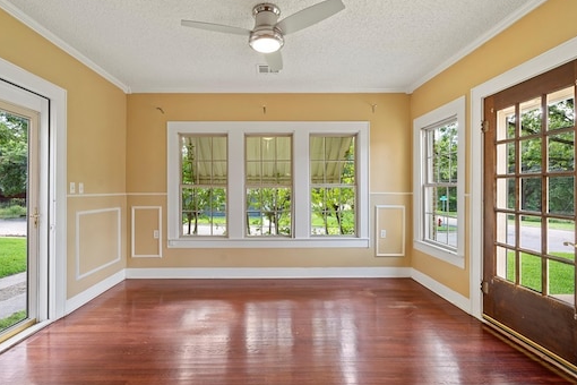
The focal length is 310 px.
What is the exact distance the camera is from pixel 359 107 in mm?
4341

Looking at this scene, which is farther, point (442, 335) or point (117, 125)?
point (117, 125)

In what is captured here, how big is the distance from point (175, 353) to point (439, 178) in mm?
3394

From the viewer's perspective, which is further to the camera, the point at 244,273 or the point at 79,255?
the point at 244,273

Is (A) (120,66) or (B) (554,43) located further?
(A) (120,66)

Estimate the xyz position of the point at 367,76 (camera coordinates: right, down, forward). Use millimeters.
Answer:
(940, -1408, 3871)

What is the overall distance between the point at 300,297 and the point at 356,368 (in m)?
1.40

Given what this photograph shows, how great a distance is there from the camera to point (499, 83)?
9.00 feet

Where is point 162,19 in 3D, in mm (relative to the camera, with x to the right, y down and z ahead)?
(-1021, -1389, 2452)

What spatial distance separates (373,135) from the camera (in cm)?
436

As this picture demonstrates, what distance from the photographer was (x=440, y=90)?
3656 millimetres

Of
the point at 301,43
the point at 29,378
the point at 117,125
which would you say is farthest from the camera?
the point at 117,125

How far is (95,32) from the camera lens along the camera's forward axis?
2623mm

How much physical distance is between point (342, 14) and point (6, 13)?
2.53 m

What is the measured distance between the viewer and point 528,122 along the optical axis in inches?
100

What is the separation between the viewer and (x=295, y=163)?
427 centimetres

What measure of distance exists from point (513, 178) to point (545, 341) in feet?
4.00

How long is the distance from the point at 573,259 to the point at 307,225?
2.66m

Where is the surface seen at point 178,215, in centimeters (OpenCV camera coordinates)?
(-151, 31, 420)

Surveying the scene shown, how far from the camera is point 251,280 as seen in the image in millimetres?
4151

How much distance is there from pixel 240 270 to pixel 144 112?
2496 mm

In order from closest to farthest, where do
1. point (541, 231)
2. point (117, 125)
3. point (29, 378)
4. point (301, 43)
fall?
point (29, 378), point (541, 231), point (301, 43), point (117, 125)

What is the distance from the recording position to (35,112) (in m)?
2.64
